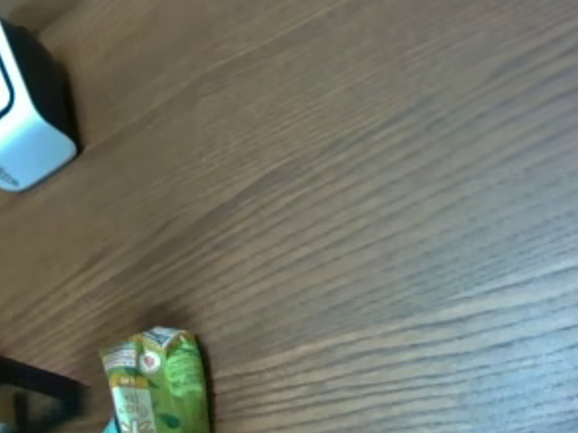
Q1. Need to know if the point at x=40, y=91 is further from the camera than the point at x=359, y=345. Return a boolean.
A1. true

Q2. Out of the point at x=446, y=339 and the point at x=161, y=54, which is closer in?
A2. the point at x=446, y=339

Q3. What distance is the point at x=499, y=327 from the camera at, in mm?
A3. 343 mm

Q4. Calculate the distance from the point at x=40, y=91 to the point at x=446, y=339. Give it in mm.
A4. 364 mm

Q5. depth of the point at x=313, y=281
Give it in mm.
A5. 397 mm

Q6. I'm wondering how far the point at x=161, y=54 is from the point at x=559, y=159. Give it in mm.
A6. 307 mm

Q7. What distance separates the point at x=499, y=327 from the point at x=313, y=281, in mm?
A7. 108 mm

